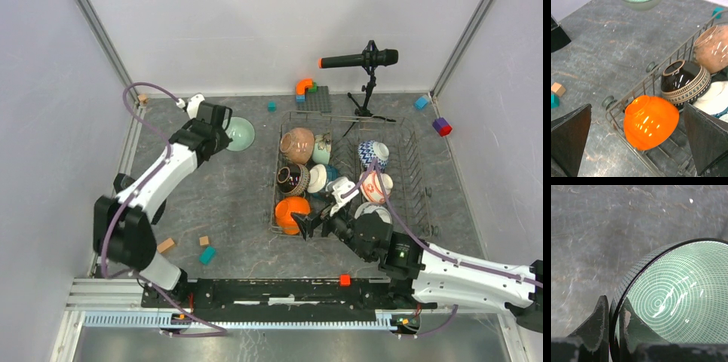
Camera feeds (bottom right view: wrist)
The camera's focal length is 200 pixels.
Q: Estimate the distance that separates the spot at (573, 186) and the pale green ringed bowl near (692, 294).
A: ~22.6cm
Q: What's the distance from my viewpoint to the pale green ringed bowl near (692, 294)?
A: That's 17.6cm.
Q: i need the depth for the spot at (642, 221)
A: Estimated at 32.5cm.
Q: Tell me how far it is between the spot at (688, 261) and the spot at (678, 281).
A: approx 1.9cm
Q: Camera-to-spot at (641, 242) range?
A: Maybe 32.6cm.
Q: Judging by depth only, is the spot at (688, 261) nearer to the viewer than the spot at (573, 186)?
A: Yes
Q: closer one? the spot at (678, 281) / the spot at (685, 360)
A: Pretty sure it's the spot at (685, 360).
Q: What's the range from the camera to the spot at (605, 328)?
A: I'd estimate 8.7cm.
